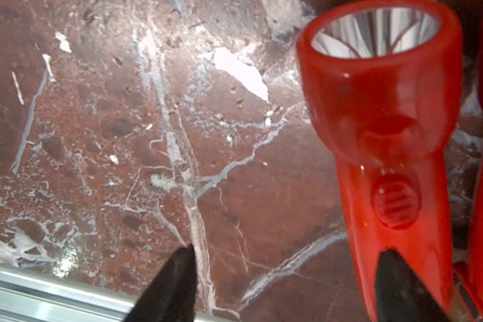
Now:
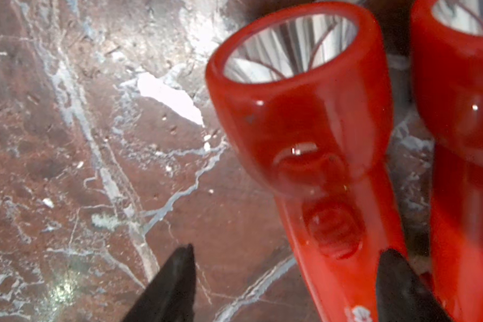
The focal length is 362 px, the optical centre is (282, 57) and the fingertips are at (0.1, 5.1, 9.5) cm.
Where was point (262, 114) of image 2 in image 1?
[346, 86]
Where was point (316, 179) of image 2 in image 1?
[387, 152]
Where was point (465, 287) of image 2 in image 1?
out of view
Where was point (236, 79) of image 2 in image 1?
[325, 53]
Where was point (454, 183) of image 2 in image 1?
out of view
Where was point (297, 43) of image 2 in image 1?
[376, 30]
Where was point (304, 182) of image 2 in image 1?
[374, 153]
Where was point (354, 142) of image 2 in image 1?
[426, 122]
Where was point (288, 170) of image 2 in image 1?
[367, 138]
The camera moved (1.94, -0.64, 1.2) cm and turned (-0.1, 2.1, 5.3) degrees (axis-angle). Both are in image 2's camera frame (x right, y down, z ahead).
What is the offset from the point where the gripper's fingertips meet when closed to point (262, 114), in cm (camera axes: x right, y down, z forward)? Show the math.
Match in image 1: (346, 86)
Lens distortion: small
Corrected for the turn = (346, 86) rotated by (0.1, -2.1, -5.3) degrees = (335, 80)
Shift in x = 335 - 262 = 73 px
Pixels from centre = 335 - 282 = 53 px
Depth = (focal length * move right - pixels from centre * move ahead) / shift = (362 * 1.94 - 53 * 1.2) / 73 = (702.28 - 63.6) / 73 = 638.68 / 73 = 8.7 cm
Right of the camera = (x - centre x) * depth / focal length = (262 - 282) * 8.7 / 362 = -0.5 cm
Down from the camera = (y - centre y) * depth / focal length = (114 - 57) * 8.7 / 362 = 1.4 cm
From the fingertips = (right, down, depth) - fingertips = (-0.5, 1.4, 8.7) - (0.1, 5.1, 9.5) = (-0.6, -3.7, -0.8) cm
Would the fingertips close on that exact spot? no
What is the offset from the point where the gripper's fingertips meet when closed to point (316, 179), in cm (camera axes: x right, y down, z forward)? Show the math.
Match in image 1: (387, 152)
Lens distortion: small
Corrected for the turn = (387, 152) rotated by (0.1, -2.1, -5.3) degrees = (381, 141)
Shift in x = 381 - 316 = 65 px
Pixels from centre = 381 - 282 = 99 px
Depth = (focal length * move right - pixels from centre * move ahead) / shift = (362 * 1.94 - 99 * 1.2) / 65 = (702.28 - 118.8) / 65 = 583.48 / 65 = 9.0 cm
Right of the camera ~ 0.9 cm
Down from the camera ~ 2.8 cm
From the fingertips = (right, down, depth) - fingertips = (0.9, 2.8, 9.0) - (0.1, 5.1, 9.5) = (0.8, -2.3, -0.5) cm
Would the fingertips close on that exact spot? no
